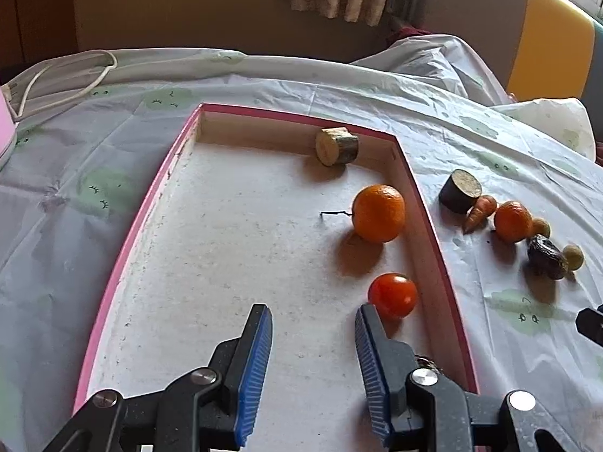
Operator: Hit the pink-rimmed tray at pixel (148, 216) from its right side, as seen in the image: would it move toward the picture's middle?
Robot: no
Operator: Would a stick that only spans the distance from the camera to the tomato at pixel (392, 295) be long enough to touch the pale wood-like stub from the camera?
Robot: no
Operator: Stretching a string straight from the camera to each, which of the tomato at pixel (392, 295) or the pale wood-like stub needs less string?
Robot: the tomato
